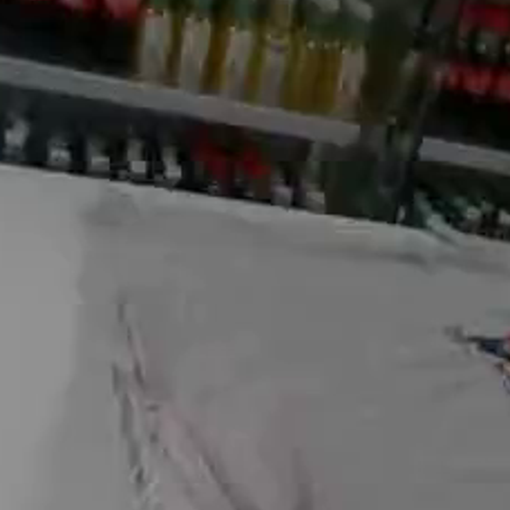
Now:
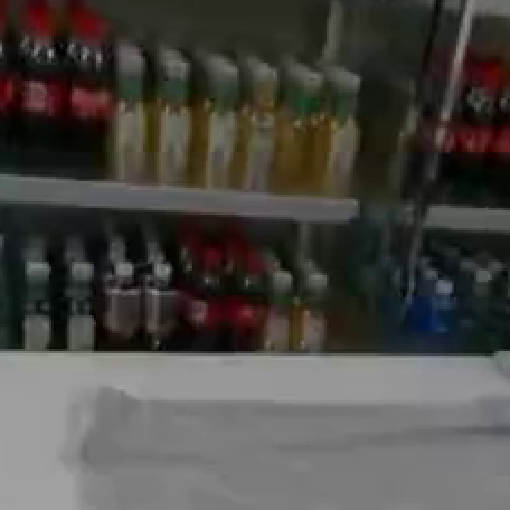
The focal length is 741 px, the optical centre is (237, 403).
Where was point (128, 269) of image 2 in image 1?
[142, 167]
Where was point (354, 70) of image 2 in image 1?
[369, 1]
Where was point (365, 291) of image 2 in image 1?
[359, 212]
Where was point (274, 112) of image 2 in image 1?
[290, 32]
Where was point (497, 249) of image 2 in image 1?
[488, 190]
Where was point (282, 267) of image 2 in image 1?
[286, 183]
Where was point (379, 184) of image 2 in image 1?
[379, 112]
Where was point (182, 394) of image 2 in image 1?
[162, 213]
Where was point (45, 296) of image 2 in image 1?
hidden
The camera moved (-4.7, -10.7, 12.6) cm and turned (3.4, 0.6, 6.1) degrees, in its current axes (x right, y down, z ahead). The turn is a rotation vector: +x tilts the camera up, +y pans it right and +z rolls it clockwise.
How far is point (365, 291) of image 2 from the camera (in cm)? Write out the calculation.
Same point in image 1: (359, 212)
Lens distortion: small
Without the rotation = (359, 212) rotated by (-3.4, -0.6, -6.1) degrees = (331, 247)
Disparity in y = 247 − 291 = -44 px
Pixels from centre = 247 − 403 = -156 px
Depth = (focal length × move down − pixels from centre × move ahead) / disparity = (741 × (-10.7) − (-156) × 12.6) / (-44) = (-7928.7 − (-1965.6)) / (-44) = -5963.1 / (-44) = 135.5 cm
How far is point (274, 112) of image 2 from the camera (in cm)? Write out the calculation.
Same point in image 1: (290, 32)
Lens distortion: small
Without the rotation = (290, 32) rotated by (-3.4, -0.6, -6.1) degrees = (245, 83)
Disparity in x = 245 − 274 = -29 px
Pixels from centre = 245 − 237 = 8 px
Depth = (focal length × move right − pixels from centre × move ahead) / disparity = (741 × (-4.7) − 8 × 12.6) / (-29) = (-3482.7 − 100.8) / (-29) = -3583.5 / (-29) = 123.6 cm
